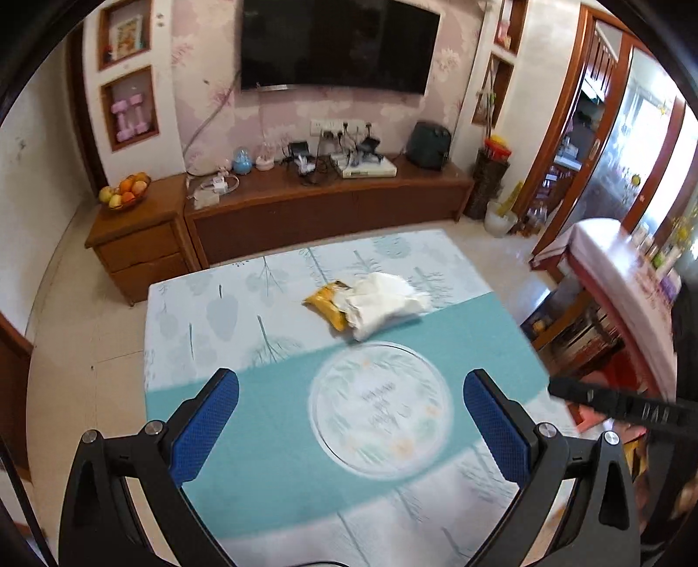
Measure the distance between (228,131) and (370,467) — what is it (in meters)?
1.53

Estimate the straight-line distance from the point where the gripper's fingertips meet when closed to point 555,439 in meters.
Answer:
0.10

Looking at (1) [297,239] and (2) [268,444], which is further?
(1) [297,239]

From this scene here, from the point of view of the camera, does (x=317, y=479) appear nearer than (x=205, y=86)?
Yes

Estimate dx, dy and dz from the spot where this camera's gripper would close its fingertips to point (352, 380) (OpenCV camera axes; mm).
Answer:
(6, 85, 238)

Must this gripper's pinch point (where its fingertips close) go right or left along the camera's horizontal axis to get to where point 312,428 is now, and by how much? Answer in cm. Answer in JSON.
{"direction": "left", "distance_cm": 4.7}

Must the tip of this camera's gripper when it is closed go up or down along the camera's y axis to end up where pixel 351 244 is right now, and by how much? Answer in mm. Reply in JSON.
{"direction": "up", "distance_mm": 141}

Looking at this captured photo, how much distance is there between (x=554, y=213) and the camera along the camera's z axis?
1899 mm

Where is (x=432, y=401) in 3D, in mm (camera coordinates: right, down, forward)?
(123, 155, 358)

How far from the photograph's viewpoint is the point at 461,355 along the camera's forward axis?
16.21 inches

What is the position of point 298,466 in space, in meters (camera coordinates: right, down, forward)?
(-0.063, 0.214, 0.284)

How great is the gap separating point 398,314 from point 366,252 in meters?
0.18

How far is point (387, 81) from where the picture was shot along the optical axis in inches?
46.10

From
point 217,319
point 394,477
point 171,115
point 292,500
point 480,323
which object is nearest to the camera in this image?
point 292,500

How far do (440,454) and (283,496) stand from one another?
0.21m

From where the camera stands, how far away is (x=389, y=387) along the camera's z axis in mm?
368

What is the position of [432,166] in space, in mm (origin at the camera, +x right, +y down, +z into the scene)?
(552, -838, 1547)

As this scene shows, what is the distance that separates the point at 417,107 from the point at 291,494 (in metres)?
1.97

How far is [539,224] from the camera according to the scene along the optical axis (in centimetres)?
190.4

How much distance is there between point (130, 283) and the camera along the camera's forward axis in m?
1.00

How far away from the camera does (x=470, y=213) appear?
1874 millimetres

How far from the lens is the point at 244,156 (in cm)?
123.7

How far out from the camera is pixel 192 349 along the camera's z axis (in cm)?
36.0

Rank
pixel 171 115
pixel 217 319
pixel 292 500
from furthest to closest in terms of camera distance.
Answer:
pixel 171 115 → pixel 217 319 → pixel 292 500

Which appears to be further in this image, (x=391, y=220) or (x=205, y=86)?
(x=391, y=220)

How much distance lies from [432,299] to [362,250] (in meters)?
0.17

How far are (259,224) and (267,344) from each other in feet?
3.35
